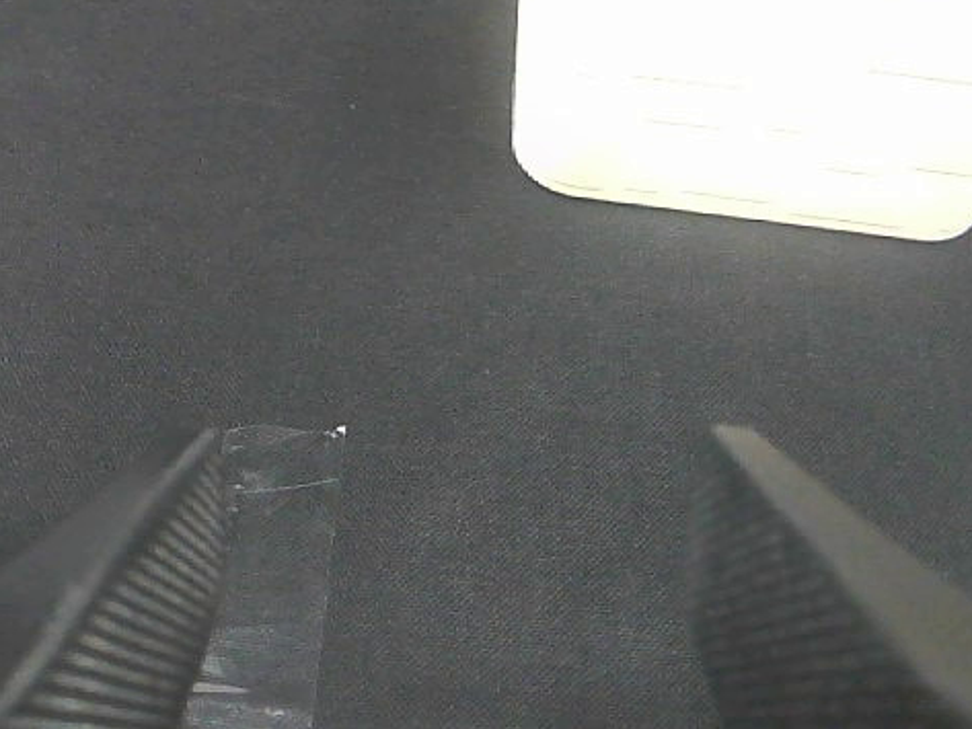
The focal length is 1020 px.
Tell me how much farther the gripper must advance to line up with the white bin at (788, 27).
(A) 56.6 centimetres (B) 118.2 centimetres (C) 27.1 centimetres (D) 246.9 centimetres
(C)
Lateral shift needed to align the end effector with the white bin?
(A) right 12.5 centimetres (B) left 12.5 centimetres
(A)
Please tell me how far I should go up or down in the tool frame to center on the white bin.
Up 1.0 centimetres.
